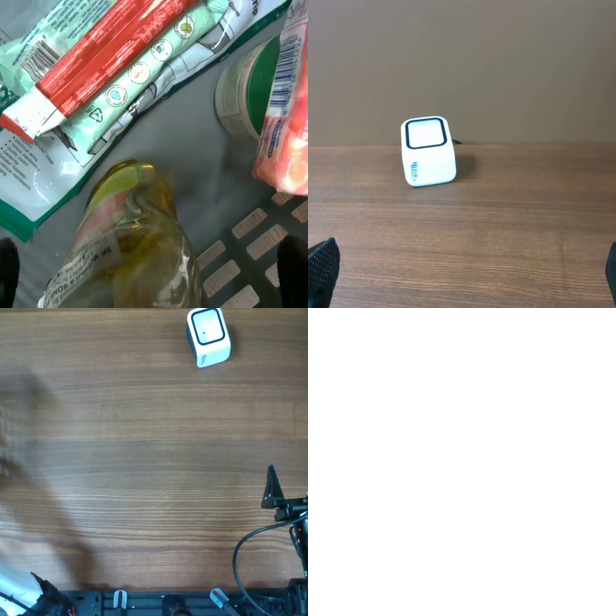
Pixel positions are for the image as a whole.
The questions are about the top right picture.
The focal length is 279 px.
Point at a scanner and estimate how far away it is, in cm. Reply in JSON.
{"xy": [428, 152], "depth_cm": 47.2}
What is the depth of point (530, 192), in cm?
45.3
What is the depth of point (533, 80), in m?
0.561
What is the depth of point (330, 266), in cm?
8.9
